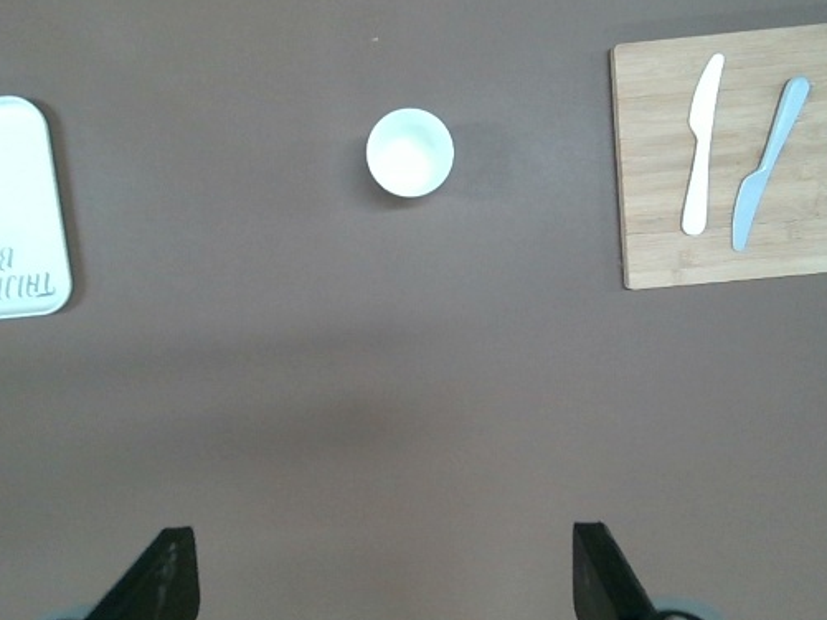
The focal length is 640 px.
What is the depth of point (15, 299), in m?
0.659
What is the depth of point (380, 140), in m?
0.569
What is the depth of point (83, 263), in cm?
65.7
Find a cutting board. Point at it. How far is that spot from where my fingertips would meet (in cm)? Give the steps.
Where the fingertips would meet: at (384, 536), depth ≈ 16.4 cm
Cutting board: at (821, 220), depth ≈ 62.4 cm
Forward = object depth - fingertip depth = 62.4 - 16.4 = 46.0 cm
Right of the fingertips ≈ 39.9 cm
Down from the fingertips ≈ -14.3 cm
Straight-line distance = sqrt(forward^2 + right^2 + down^2) = sqrt(46.0^2 + 39.9^2 + (-14.3)^2) = 62.5 cm
